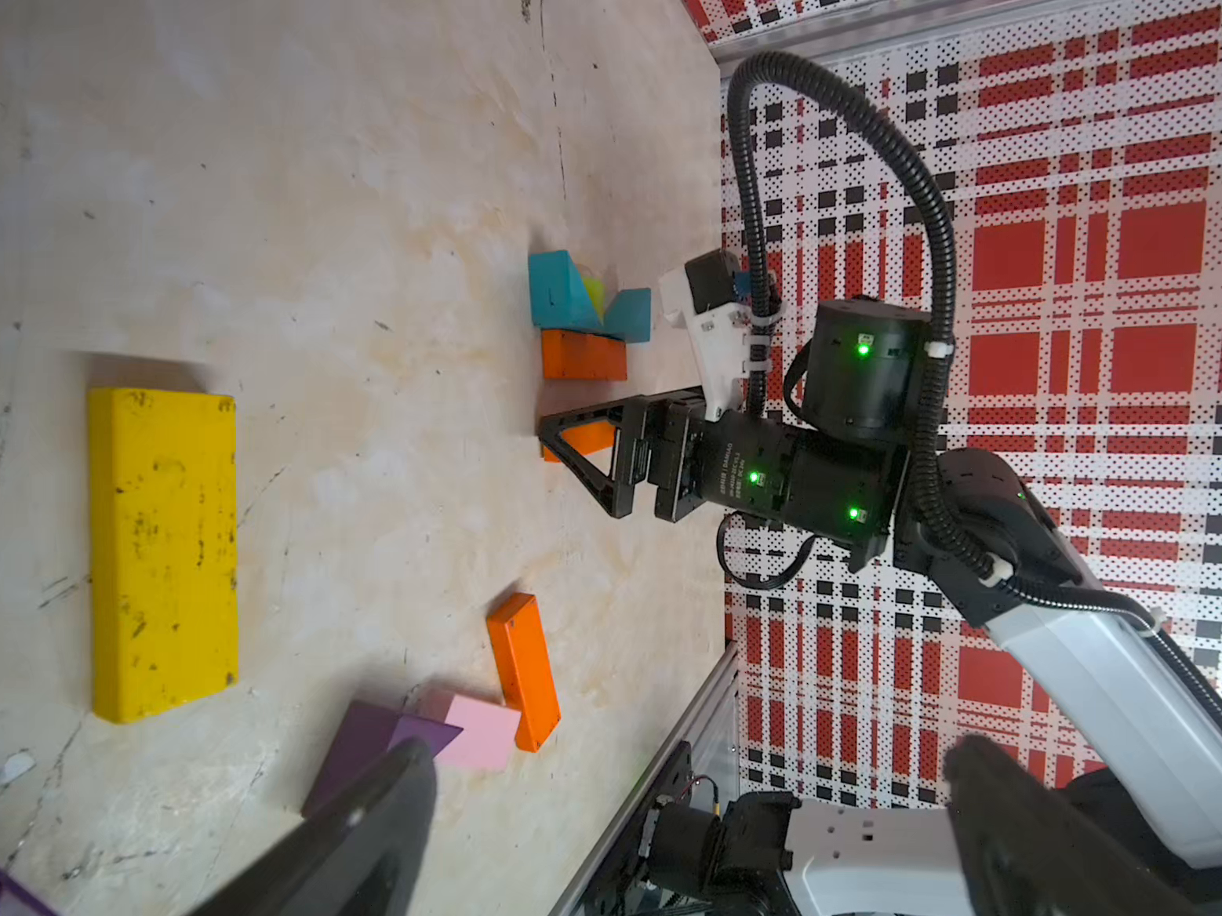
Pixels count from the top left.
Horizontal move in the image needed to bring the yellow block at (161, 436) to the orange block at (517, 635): right.
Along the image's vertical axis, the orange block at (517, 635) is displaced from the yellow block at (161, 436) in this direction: down.
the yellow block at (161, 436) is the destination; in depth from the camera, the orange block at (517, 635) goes closer
